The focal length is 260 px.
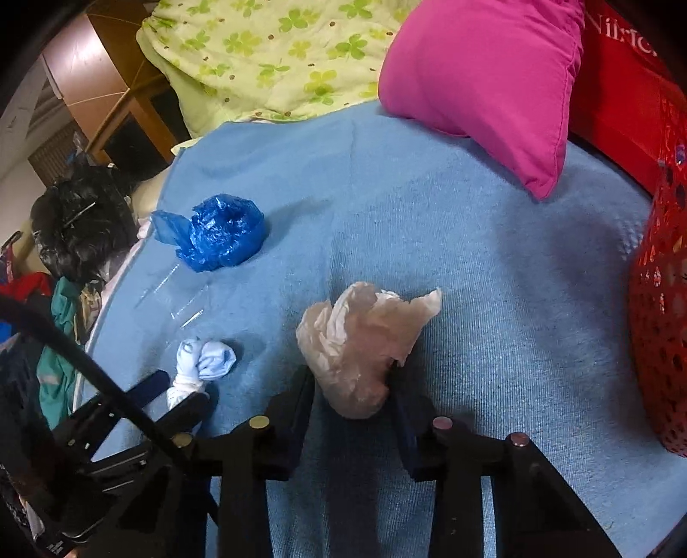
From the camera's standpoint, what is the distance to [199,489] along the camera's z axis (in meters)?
0.06

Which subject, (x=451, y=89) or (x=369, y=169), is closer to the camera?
(x=451, y=89)

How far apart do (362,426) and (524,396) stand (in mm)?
83

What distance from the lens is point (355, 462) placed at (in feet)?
0.37

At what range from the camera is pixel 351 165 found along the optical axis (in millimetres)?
264

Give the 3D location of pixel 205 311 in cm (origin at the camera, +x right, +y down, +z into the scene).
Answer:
(-13.3, 0.8, 22.2)

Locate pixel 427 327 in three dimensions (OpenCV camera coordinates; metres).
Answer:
(0.044, 0.013, 0.140)

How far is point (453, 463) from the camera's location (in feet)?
0.19

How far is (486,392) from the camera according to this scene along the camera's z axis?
111 mm

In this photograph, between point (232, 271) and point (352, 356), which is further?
point (232, 271)

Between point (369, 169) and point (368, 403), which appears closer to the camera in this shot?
point (368, 403)

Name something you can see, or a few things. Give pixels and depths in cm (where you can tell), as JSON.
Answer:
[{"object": "crumpled beige-white plastic bag", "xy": [361, 344], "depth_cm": 11.3}, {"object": "mask", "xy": [202, 365], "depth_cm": 15.5}, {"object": "blue bag", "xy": [219, 232], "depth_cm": 20.2}, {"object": "red mesh basket", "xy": [661, 309]}]

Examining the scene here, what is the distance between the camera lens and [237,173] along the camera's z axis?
0.43m

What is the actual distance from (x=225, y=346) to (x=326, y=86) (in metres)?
0.74

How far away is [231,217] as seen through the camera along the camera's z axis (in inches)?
8.03

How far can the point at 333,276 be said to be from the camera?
18.2 centimetres

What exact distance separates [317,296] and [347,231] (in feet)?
0.20

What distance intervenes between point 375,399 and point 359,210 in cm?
15.6
